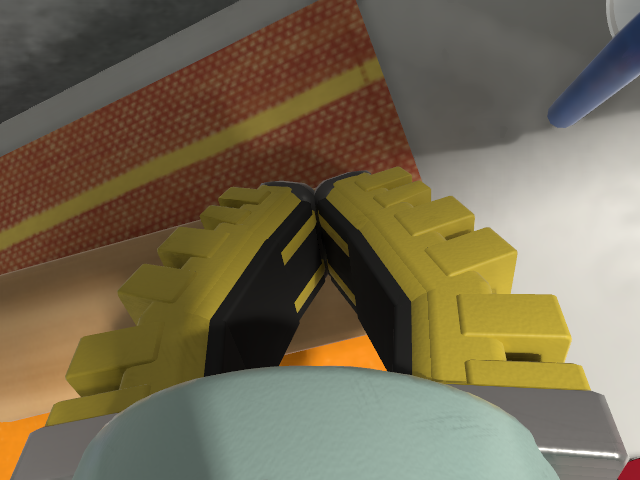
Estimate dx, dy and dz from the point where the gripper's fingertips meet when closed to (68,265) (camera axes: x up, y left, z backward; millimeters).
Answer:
(-11, 116, -78)

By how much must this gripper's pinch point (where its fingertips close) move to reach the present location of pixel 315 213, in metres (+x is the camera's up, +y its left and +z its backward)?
(0.008, 0.002, 0.005)

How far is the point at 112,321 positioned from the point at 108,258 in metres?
0.03

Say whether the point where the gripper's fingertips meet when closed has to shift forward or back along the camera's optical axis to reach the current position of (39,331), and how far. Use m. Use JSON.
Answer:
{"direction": "forward", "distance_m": 0.083}

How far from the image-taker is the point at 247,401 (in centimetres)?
4.3

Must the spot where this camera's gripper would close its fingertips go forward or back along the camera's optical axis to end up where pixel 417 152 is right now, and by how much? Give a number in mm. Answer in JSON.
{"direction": "forward", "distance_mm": 82}

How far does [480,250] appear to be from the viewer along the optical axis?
3.19 inches

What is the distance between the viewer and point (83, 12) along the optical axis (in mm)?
250

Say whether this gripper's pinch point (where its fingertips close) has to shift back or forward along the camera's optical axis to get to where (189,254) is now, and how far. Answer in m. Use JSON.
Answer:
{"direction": "back", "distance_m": 0.024}

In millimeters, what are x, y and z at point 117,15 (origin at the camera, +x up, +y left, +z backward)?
(137, 123, -261)

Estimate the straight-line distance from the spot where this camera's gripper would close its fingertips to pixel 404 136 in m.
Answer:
0.10

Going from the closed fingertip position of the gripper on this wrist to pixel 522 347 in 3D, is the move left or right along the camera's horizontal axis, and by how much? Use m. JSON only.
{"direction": "right", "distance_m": 0.031}

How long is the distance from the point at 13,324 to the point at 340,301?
16.0 cm

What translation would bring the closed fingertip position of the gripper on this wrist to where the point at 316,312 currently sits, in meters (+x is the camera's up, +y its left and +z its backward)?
(-0.027, 0.002, -0.050)

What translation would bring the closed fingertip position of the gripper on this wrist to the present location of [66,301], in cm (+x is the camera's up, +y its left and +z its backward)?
(-2.7, 11.7, -7.9)

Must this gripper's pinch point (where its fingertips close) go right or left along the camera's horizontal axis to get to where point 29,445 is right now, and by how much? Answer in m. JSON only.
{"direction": "left", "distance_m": 0.042}

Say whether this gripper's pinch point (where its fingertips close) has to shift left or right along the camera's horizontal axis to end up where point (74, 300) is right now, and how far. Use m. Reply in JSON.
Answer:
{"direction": "left", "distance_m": 0.113}

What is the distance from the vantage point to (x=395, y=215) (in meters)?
0.09

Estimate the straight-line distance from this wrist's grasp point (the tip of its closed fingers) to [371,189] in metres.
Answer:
0.02

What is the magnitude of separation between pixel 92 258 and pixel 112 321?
0.03 m
